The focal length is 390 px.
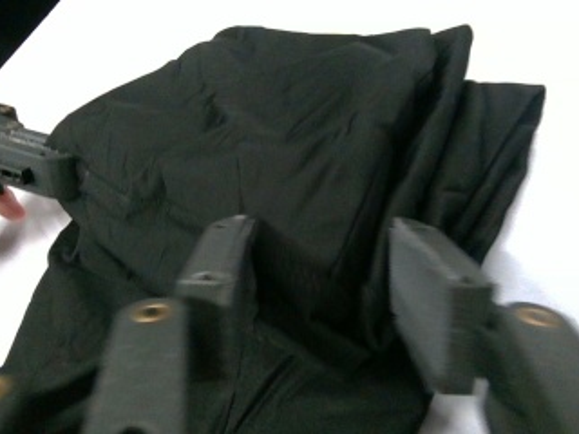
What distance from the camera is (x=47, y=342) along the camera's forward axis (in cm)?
19.4

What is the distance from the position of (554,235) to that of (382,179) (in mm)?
52

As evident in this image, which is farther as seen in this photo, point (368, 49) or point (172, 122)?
point (172, 122)

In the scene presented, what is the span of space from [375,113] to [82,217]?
0.148 m

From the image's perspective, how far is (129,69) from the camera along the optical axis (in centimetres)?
30.4

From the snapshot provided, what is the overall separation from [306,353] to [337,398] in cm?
1.5

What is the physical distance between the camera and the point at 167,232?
0.527 ft

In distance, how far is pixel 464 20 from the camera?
168 mm

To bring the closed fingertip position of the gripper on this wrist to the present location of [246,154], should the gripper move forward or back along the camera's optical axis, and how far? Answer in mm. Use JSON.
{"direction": "forward", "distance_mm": 25}

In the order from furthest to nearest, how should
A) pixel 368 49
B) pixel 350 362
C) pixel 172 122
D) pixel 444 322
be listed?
pixel 172 122 → pixel 368 49 → pixel 350 362 → pixel 444 322

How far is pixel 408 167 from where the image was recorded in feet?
0.392

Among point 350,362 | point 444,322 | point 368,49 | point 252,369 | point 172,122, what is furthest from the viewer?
point 172,122

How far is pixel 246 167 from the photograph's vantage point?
13.4cm

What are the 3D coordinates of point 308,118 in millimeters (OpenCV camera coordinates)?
(7, -35, 139)

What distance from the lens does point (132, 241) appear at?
0.553 feet

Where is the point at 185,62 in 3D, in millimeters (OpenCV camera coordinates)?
(-53, -79, 198)

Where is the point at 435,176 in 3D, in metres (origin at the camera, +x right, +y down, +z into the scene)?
(0.045, -0.013, 0.122)

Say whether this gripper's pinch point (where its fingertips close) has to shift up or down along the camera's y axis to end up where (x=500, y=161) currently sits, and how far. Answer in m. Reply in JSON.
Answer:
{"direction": "up", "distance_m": 0.022}

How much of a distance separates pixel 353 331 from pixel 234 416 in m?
0.047

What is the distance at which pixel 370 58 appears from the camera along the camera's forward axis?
0.472 ft

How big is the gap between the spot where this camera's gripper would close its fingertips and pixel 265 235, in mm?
13

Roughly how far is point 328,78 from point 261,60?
0.046 meters

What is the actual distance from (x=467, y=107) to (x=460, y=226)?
45 millimetres

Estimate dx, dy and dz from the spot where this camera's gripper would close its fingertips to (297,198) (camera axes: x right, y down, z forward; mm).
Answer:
(-4, -12, 3)

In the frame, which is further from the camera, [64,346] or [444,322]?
[64,346]

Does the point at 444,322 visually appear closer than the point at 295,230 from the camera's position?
Yes

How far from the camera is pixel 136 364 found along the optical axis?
0.056 m
